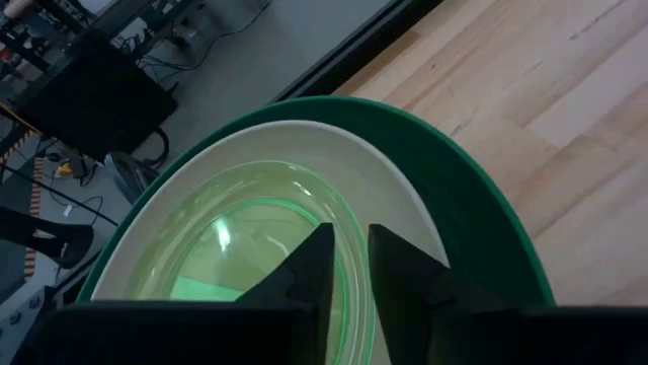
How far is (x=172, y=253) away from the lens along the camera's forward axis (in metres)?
0.204

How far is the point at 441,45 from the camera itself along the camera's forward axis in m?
0.237

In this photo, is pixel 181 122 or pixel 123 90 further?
pixel 181 122

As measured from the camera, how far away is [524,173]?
0.169 m

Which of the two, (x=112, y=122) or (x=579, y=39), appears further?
(x=112, y=122)

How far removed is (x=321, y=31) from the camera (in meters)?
2.012

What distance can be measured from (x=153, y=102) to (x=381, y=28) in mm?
1923

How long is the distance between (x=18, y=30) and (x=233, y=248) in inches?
110.16

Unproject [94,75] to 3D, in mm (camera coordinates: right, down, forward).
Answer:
(-1134, -542, 1587)

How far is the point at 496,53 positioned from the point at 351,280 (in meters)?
0.180

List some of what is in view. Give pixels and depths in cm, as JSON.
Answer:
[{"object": "cream plate", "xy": [405, 217], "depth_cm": 12.1}, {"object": "small neon-green plate", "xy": [254, 238], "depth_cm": 18.0}]

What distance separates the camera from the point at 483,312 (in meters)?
0.045

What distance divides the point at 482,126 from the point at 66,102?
6.390ft

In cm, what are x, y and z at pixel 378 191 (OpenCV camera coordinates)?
(2.1, 0.2, 13.4)

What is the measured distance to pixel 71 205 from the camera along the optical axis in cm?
198.8

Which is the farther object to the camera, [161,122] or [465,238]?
[161,122]

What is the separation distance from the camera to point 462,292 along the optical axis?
0.063 metres

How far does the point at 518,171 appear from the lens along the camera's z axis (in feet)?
0.560
